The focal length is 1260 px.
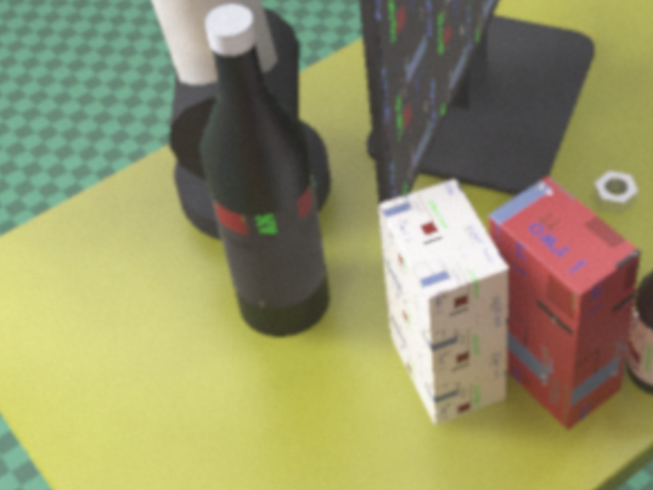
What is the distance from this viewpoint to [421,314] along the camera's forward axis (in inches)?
34.38

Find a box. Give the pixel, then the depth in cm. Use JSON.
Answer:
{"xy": [446, 300], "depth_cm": 84.6}

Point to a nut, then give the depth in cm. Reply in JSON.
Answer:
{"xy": [616, 200], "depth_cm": 106.1}

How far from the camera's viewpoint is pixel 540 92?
1161 mm

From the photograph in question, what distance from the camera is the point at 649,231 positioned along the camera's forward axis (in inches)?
41.62

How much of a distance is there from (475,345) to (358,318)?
154 mm

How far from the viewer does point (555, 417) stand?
3.116 feet

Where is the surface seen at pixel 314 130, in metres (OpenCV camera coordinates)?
(-0.011, -0.101, 1.122)

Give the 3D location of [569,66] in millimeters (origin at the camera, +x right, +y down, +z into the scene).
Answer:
(230, -170, 1180)

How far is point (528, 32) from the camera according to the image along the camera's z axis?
1.215 meters

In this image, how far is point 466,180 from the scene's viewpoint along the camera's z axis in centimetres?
110.3

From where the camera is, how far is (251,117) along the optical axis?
86.1 cm

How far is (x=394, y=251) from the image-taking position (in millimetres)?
891
